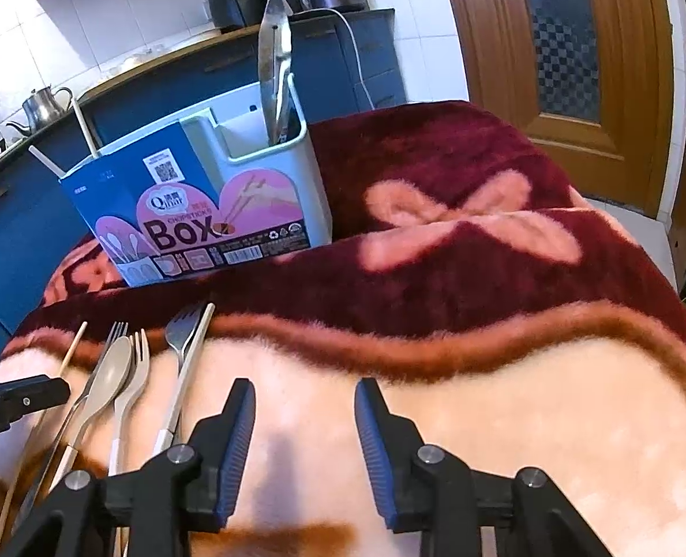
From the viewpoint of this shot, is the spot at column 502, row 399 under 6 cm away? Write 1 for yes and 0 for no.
0
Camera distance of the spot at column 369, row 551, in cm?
9
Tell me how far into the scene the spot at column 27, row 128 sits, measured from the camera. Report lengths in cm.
65
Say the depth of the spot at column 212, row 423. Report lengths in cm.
9
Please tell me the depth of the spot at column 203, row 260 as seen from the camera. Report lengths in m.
0.24
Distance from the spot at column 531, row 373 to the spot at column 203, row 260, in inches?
9
